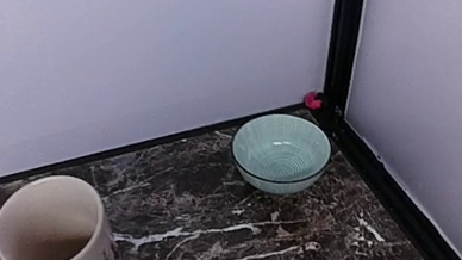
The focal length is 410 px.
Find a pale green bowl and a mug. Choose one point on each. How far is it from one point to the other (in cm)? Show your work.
Pale green bowl: pixel (281, 153), depth: about 48.5 cm
Mug: pixel (51, 234), depth: about 30.4 cm
Offset in the image plane: about 20.7 cm
Depth offset = 48.5 - 30.4 = 18.1 cm
Straight-line distance = sqrt(offset in the image plane^2 + depth offset^2) = sqrt(20.7^2 + 18.1^2) = 27.5 cm
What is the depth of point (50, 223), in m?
0.303
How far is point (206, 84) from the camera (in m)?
0.555
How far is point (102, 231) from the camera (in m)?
0.270
